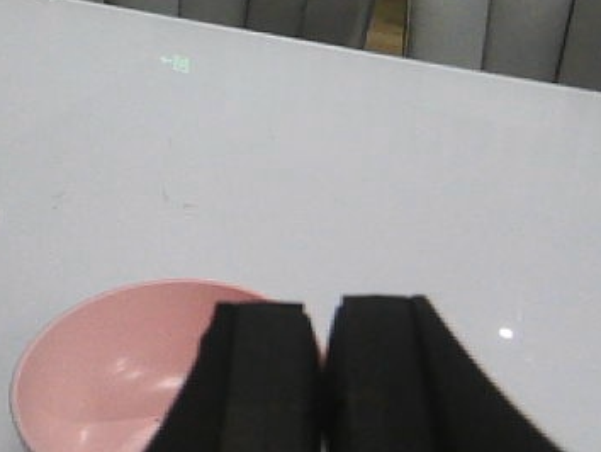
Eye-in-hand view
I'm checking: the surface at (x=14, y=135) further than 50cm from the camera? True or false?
True.
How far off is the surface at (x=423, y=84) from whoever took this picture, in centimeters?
84.3
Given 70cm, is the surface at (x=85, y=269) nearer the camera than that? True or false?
True.
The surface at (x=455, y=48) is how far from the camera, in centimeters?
123.9
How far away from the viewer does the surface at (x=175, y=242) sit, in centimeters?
55.9
